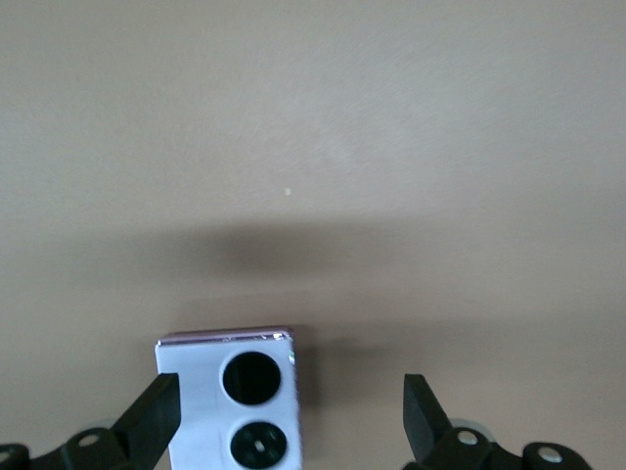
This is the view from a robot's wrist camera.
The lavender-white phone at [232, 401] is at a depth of 20.7 cm.
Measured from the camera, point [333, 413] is 22.5 cm away.
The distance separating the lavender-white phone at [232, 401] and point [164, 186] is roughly 12.3 cm.
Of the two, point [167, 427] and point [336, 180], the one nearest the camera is point [167, 427].
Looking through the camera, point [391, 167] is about 20.6 cm away.
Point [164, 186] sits 20.6 cm from the camera.
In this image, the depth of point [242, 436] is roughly 21.0 cm.
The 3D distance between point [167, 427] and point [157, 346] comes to 7.3 cm.
